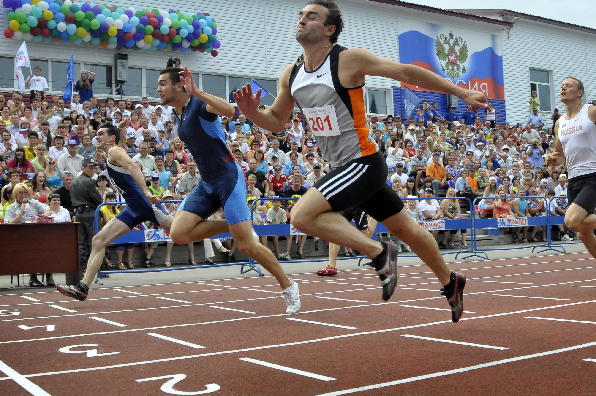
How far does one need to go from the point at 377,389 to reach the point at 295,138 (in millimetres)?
16072

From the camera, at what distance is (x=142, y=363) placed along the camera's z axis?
14.3ft

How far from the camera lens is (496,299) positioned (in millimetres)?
7335

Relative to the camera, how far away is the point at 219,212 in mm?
12334

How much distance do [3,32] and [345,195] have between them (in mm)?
20030

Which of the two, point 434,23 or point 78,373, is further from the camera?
point 434,23

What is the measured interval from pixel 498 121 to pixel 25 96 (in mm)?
22144

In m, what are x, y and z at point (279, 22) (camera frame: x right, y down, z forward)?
(-0.77, -7.21, 26.42)

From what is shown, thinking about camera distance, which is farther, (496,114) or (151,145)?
(496,114)

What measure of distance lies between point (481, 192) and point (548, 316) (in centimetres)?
1311

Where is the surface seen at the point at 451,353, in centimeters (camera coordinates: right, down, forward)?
(106, 107, 441)

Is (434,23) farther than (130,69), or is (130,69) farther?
(434,23)

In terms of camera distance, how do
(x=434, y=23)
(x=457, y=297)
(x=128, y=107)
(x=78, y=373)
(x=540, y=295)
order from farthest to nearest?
(x=434, y=23)
(x=128, y=107)
(x=540, y=295)
(x=457, y=297)
(x=78, y=373)

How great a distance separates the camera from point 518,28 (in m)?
34.1

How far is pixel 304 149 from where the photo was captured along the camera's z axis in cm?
1784

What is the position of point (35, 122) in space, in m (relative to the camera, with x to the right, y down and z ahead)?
(-6.31, -1.81, 15.44)

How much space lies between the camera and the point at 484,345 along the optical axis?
15.4ft

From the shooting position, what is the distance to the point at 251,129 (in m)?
19.1

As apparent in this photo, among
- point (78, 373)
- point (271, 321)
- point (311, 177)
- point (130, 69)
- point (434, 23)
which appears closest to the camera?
point (78, 373)

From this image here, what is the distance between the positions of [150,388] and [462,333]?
266 cm

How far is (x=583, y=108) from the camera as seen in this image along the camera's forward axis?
7.94 meters

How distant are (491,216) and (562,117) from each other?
7.63 meters

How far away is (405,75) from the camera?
429cm
